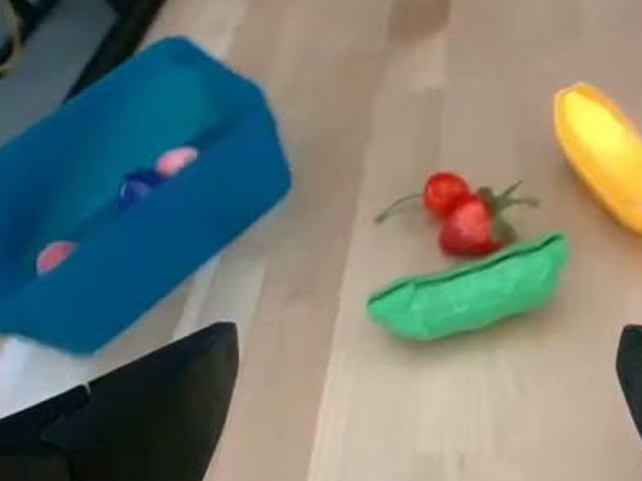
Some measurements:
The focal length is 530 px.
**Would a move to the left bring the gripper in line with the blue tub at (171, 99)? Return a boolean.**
True

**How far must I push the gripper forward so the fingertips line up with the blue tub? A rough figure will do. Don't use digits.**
Twenty-eight centimetres.

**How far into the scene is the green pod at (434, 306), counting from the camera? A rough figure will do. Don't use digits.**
Twenty-three centimetres.

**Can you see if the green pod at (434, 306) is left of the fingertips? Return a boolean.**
False

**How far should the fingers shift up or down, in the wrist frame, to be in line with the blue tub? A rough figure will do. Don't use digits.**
Three centimetres up.

